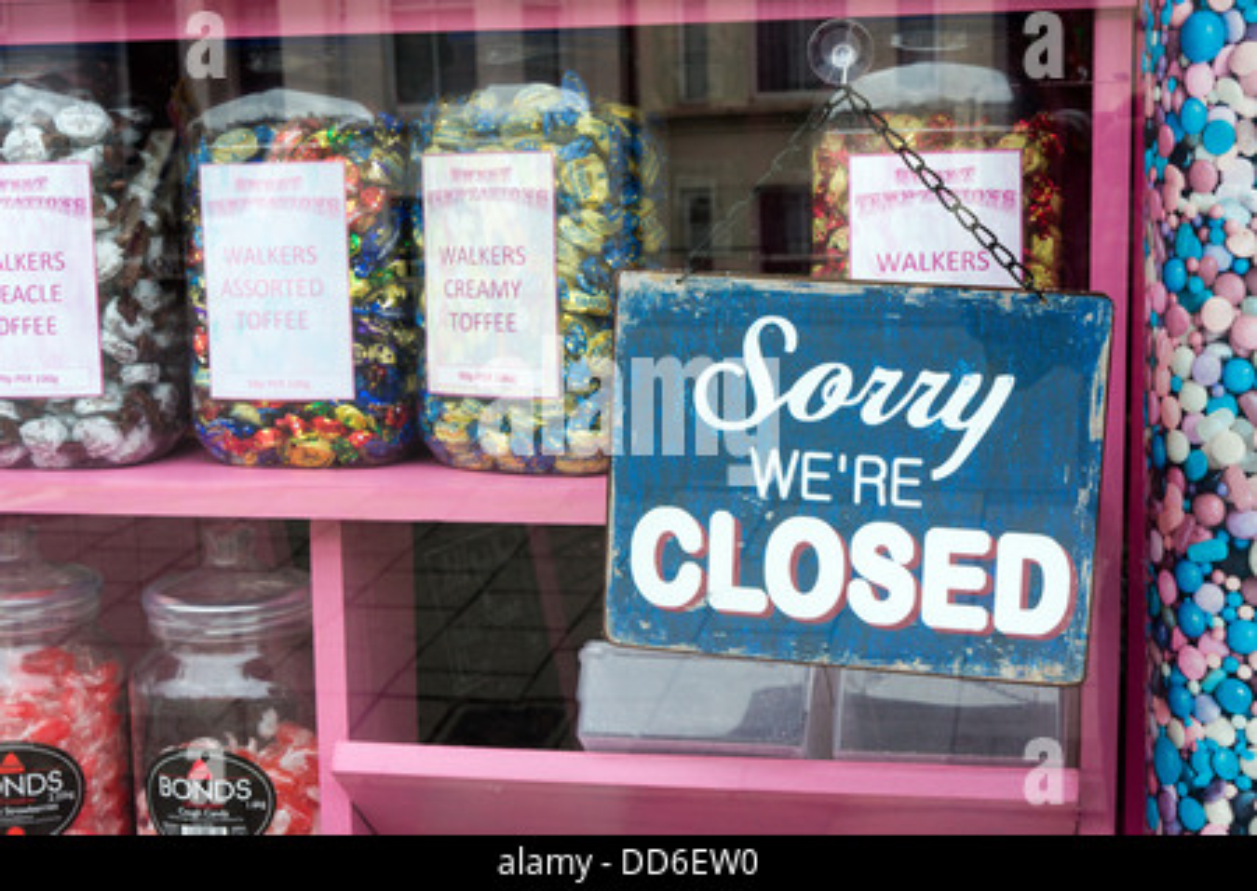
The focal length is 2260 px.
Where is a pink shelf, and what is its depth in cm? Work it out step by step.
Position in the image: (680, 794)
Endpoints: (333, 772), (1076, 805)
Span in pixels = √((1076 - 333)² + (805 - 772)²) = 744 px
Real span ≈ 50.3 cm
Depth = focal length × real span / span in pixels = 2260 × 50.3 / 744 = 152.8 cm
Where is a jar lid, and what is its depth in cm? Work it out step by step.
Position in the image: (230, 593)
Endpoints: (141, 599), (308, 587)
Span in pixels = √((308 - 141)² + (599 - 587)²) = 167 px
Real span ≈ 12.0 cm
Depth = focal length × real span / span in pixels = 2260 × 12.0 / 167 = 162.4 cm
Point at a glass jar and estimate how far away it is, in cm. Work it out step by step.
Position in the image: (227, 696)
Endpoints: (222, 833), (233, 523)
Span in pixels = √((233 - 222)² + (833 - 523)²) = 310 px
Real span ≈ 22.0 cm
Depth = focal length × real span / span in pixels = 2260 × 22.0 / 310 = 160.4 cm
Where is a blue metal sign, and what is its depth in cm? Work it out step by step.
Position in the image: (858, 476)
Endpoints: (618, 453), (1099, 492)
Span in pixels = √((1099 - 618)² + (492 - 453)²) = 483 px
Real span ≈ 29.1 cm
Depth = focal length × real span / span in pixels = 2260 × 29.1 / 483 = 136.2 cm
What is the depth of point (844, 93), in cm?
145.5
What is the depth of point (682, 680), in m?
1.555
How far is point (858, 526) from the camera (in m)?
1.360
